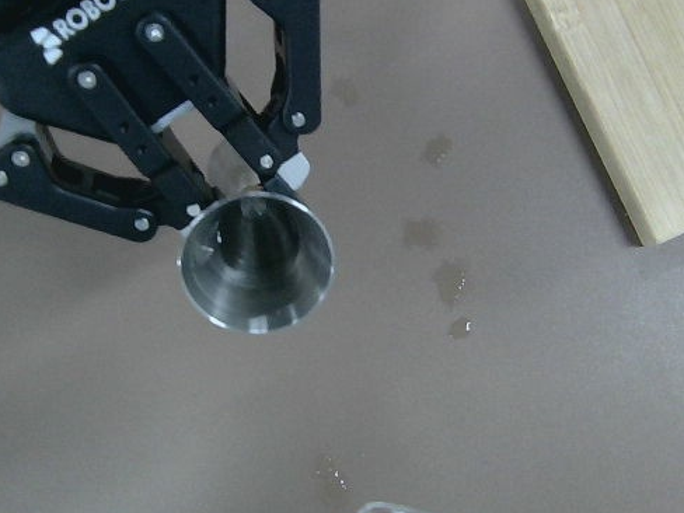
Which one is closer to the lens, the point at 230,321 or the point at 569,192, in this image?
The point at 230,321.
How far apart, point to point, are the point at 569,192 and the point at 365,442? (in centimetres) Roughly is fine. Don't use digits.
Twenty centimetres.
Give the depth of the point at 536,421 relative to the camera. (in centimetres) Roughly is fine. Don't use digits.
Thirty-eight centimetres.
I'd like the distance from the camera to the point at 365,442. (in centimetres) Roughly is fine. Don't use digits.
Thirty-eight centimetres.
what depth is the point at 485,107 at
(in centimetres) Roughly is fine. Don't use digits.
Forty centimetres.
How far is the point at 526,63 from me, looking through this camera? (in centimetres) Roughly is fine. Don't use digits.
Forty centimetres.
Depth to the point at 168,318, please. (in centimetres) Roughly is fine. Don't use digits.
Thirty-nine centimetres.
